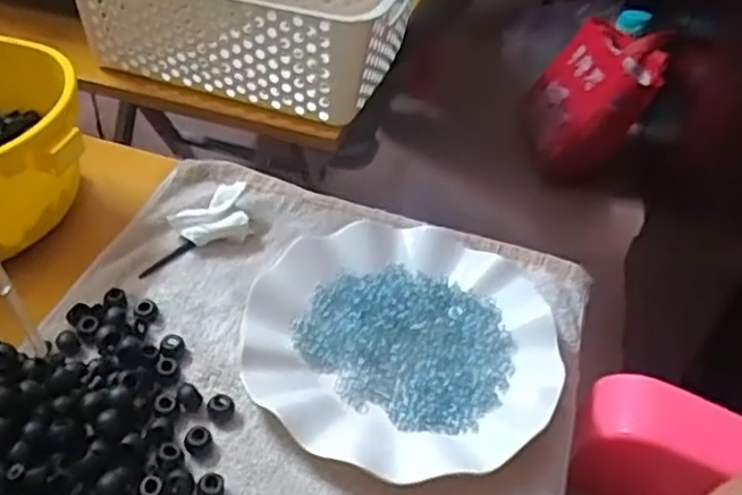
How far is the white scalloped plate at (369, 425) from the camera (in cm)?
45.2
